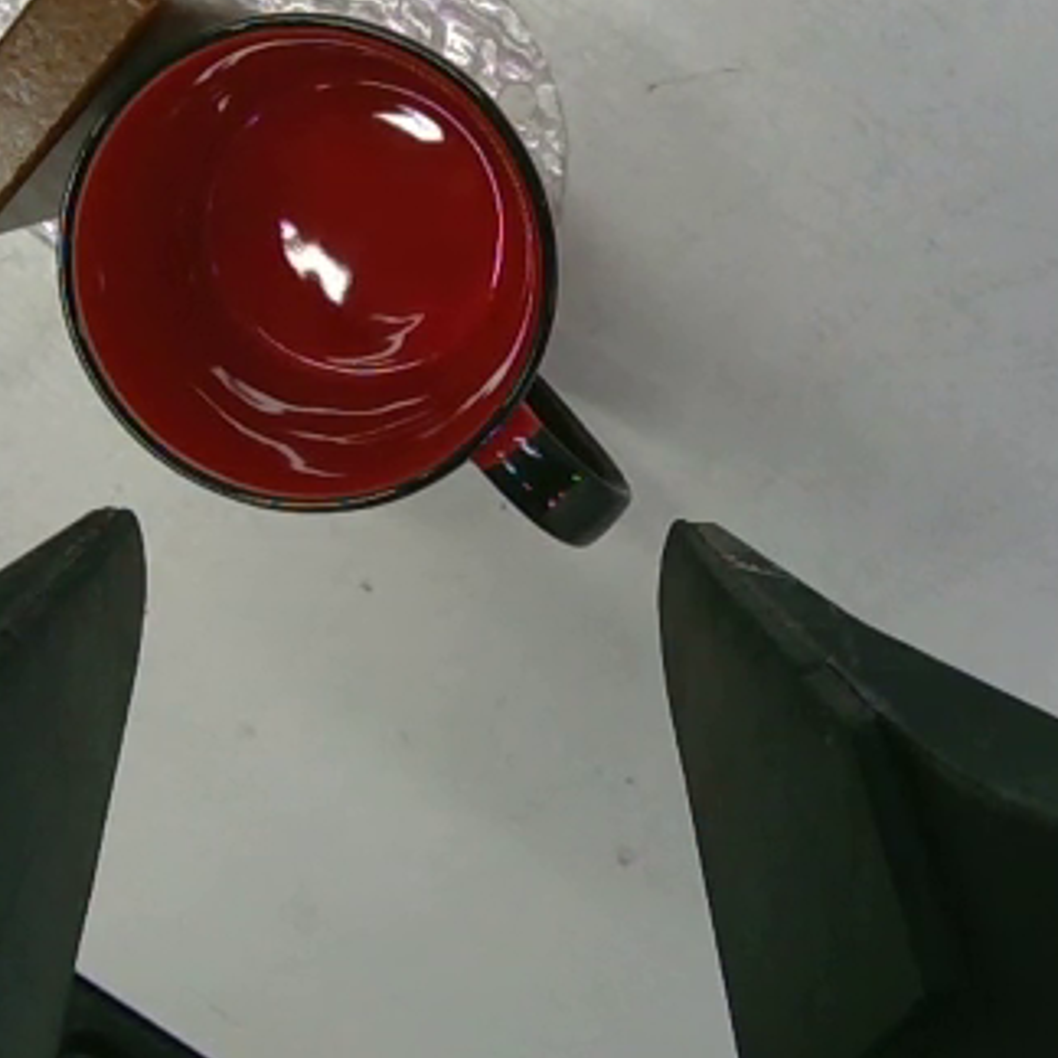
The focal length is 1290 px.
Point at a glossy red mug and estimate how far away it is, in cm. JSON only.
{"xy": [308, 253], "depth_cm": 30.6}
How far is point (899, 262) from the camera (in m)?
0.31
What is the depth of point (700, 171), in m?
0.30
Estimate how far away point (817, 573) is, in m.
0.32
